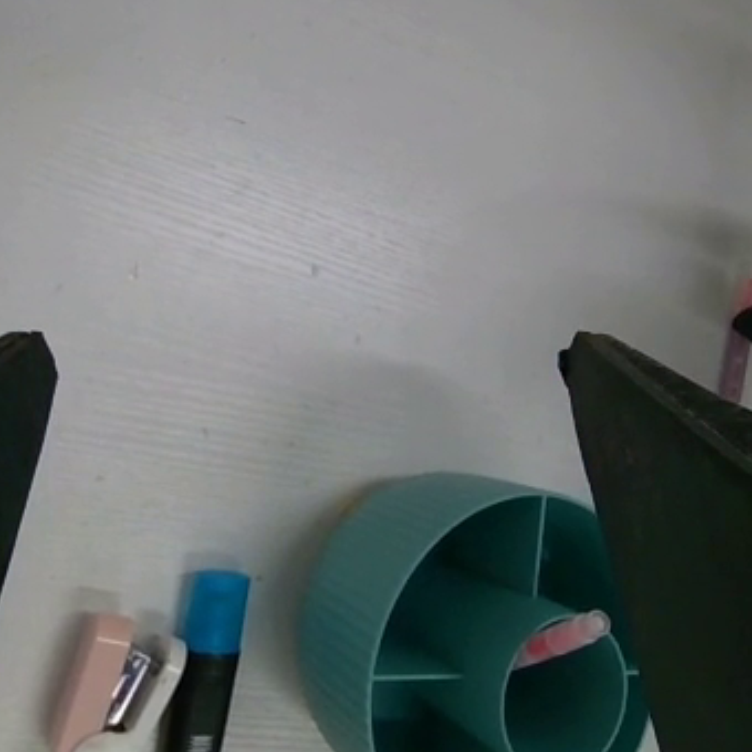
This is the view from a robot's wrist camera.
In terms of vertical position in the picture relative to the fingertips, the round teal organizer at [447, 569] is further down.
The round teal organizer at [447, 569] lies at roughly 0.40 m from the camera.
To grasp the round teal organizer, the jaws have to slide right.
